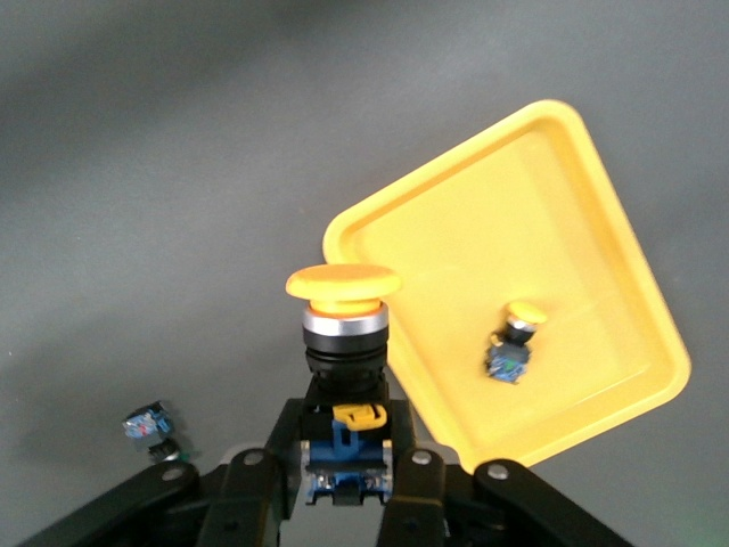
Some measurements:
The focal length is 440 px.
So in this shot, is the yellow-capped button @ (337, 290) right or left of the yellow tray @ (515, 215)? -> left
Is the width of the yellow tray @ (515, 215) greater than 200mm? Return a boolean. -> true
To reach the yellow tray @ (515, 215), which is stationary, would the yellow-capped button move closer to the camera or farther from the camera? -> farther
